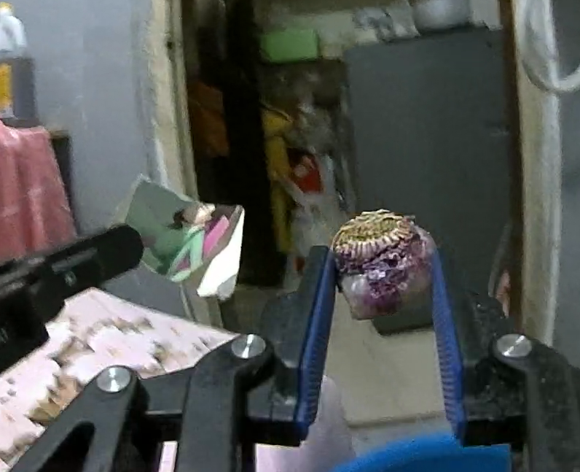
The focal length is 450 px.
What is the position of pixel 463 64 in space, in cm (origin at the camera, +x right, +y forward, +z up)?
(44.7, 104.4, 44.3)

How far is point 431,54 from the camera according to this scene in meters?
1.040

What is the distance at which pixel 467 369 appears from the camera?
0.247 feet

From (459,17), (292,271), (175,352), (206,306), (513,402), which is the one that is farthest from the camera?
(292,271)

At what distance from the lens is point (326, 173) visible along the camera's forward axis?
1753 millimetres

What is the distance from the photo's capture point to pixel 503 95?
3.479 ft

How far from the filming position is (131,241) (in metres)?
0.173

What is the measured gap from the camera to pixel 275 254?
177.5cm

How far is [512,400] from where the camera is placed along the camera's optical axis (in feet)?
0.231

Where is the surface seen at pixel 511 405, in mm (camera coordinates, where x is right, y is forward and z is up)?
(37, 69, -32)

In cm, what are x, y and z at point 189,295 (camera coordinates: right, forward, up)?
(-21.4, 92.7, -12.8)

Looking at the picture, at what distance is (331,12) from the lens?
6.245 ft

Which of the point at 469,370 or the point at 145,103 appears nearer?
the point at 469,370

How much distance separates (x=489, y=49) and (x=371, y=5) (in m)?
1.035

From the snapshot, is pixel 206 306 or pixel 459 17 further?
pixel 459 17

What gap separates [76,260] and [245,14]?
5.143ft

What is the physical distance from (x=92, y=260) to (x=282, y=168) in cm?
160.5

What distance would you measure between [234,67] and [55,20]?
861mm

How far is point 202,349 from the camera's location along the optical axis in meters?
0.467

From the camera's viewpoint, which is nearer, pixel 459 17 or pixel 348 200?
pixel 459 17

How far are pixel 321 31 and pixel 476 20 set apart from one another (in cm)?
79.3

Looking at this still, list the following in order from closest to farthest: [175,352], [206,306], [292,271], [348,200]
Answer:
[175,352] < [206,306] < [348,200] < [292,271]
